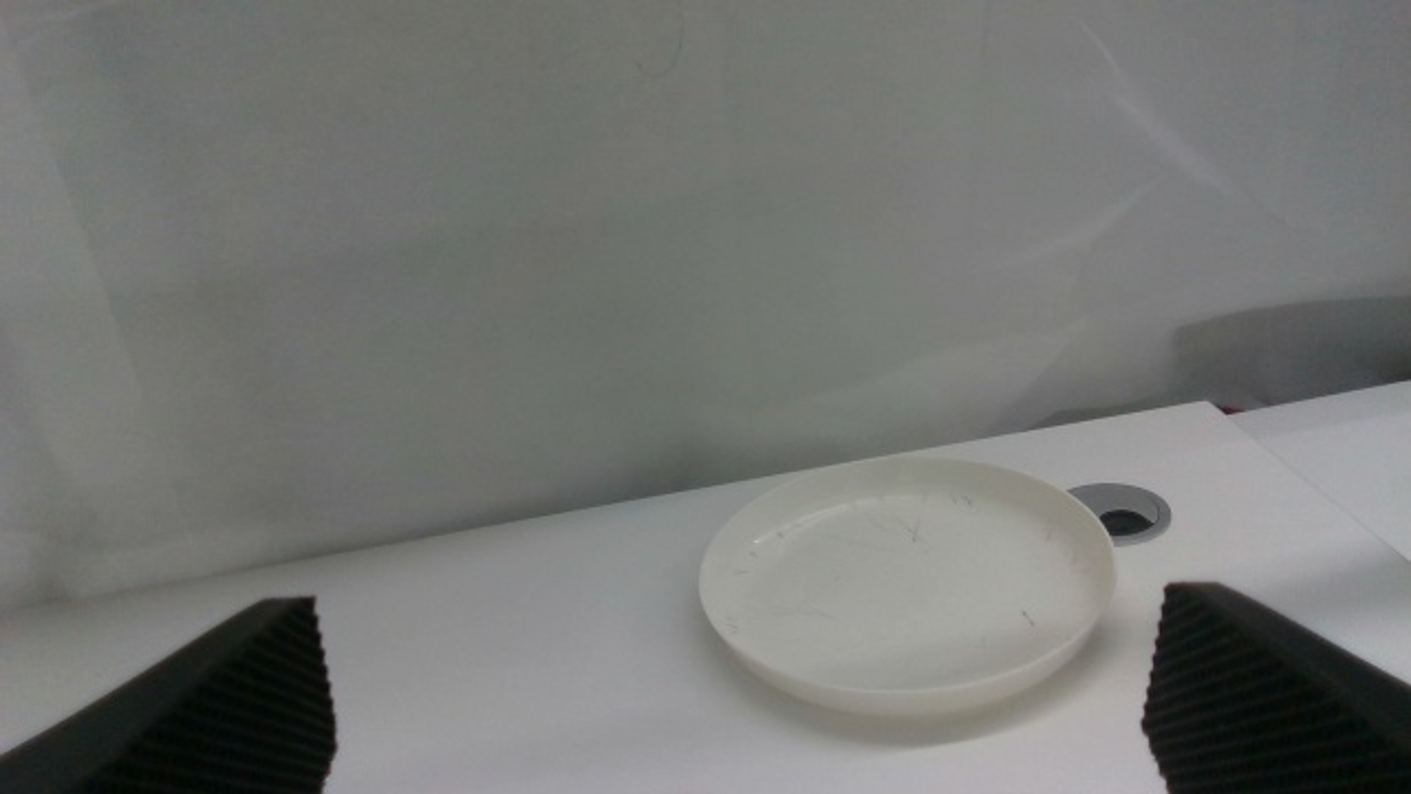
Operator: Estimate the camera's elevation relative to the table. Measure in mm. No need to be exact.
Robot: 264 millimeters.
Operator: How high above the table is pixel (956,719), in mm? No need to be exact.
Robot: 0 millimeters.
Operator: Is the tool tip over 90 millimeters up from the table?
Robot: Yes.
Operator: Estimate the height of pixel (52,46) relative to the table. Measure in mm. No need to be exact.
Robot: 294 millimeters.
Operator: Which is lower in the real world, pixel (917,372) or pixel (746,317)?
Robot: Pixel (917,372).
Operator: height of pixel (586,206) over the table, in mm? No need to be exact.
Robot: 175 millimeters.
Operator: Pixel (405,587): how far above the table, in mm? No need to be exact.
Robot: 0 millimeters.
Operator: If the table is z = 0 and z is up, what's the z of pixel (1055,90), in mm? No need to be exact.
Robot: 189 millimeters.
